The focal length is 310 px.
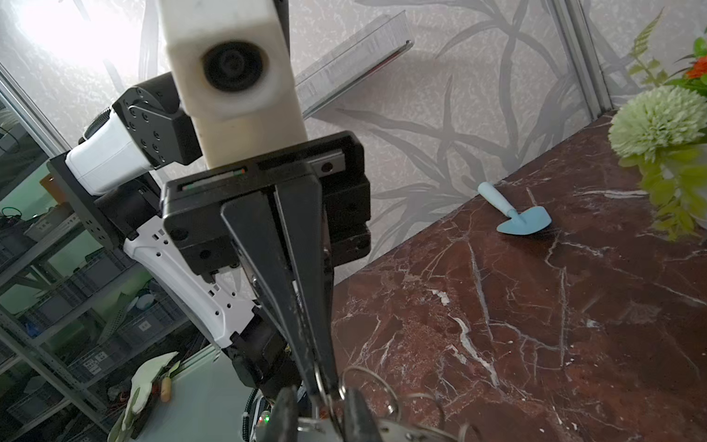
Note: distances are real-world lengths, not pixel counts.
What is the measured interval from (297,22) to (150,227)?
48.2cm

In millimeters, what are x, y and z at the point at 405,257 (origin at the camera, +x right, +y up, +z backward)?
(102, -70, -668)

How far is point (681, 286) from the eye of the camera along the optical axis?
355 mm

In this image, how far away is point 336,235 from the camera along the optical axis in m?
0.179

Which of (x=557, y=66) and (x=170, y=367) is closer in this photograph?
(x=557, y=66)

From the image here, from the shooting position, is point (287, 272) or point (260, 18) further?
point (287, 272)

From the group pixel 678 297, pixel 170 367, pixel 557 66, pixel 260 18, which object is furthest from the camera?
pixel 170 367

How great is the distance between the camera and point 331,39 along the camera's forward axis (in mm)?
657

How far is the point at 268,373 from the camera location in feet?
1.490

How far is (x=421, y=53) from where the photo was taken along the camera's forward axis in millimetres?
691

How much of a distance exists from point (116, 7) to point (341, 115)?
1.624ft

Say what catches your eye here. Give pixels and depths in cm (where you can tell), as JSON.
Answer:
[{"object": "light blue toy trowel", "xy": [519, 218], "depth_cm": 55.7}, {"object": "potted plant", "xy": [703, 133]}]

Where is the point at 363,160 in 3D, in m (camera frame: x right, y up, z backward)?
(0.004, 0.029, -0.167)

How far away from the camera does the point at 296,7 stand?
2.065 feet

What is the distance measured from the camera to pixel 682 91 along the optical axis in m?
0.310

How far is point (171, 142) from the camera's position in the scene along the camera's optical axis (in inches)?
8.92

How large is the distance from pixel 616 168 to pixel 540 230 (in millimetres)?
154

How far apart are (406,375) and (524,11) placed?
701mm
